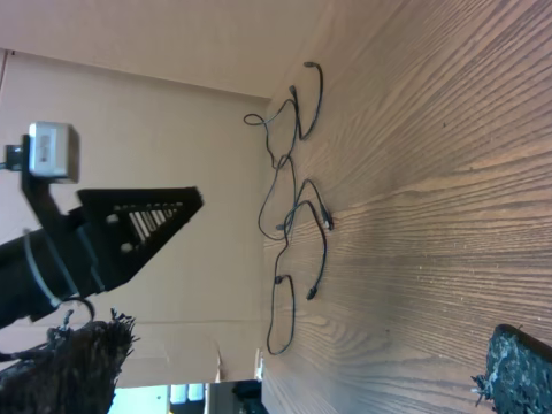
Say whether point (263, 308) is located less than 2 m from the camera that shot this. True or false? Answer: True.
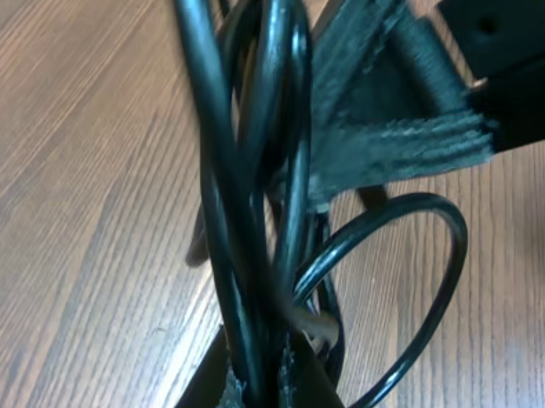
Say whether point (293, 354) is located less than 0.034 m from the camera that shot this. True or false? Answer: False.
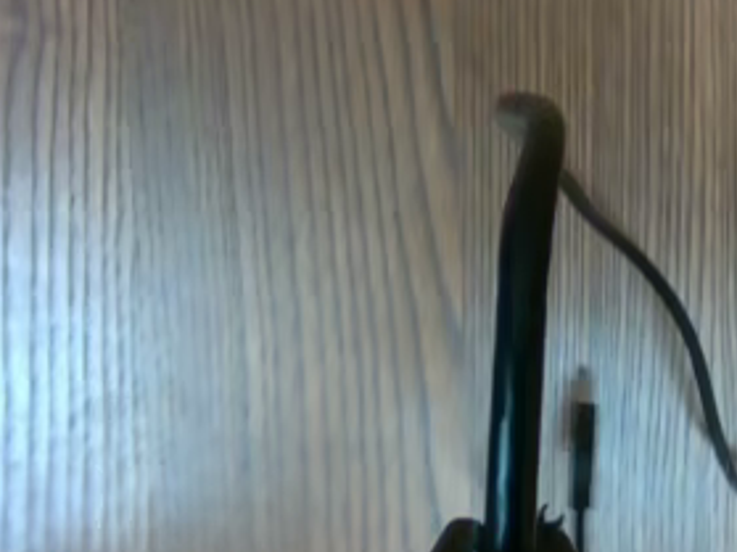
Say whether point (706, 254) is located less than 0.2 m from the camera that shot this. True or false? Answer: False.
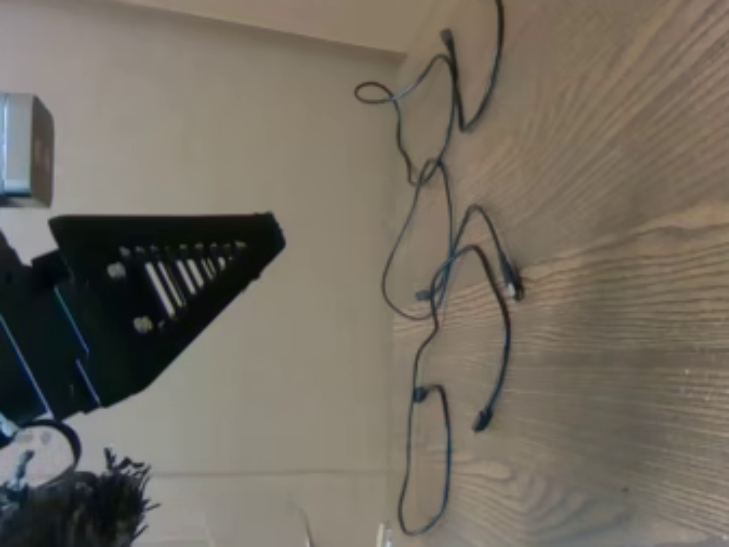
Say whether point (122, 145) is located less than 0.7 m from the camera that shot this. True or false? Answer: False.
